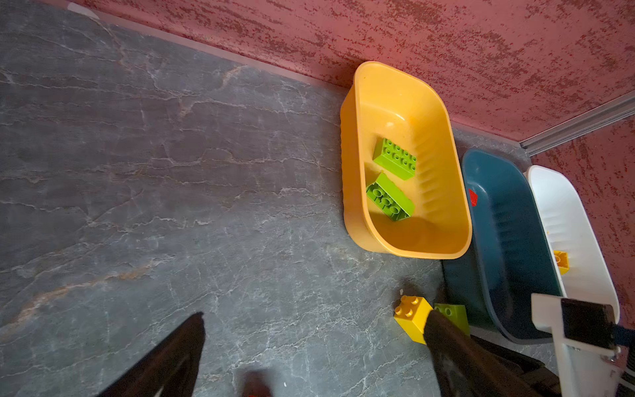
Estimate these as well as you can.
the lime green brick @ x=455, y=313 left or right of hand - Right
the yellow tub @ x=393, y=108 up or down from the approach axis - Up
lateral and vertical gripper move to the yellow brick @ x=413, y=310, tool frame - Right 11.7 cm and down 14.1 cm
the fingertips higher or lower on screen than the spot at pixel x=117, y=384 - Higher
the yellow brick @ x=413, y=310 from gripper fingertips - 21.6 cm
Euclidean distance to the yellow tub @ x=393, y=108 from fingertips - 35.9 cm
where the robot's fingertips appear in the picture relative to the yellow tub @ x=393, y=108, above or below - Below
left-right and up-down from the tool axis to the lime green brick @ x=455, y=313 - Right 17.5 cm and down 15.5 cm
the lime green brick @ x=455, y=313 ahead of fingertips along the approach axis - 12.2 cm
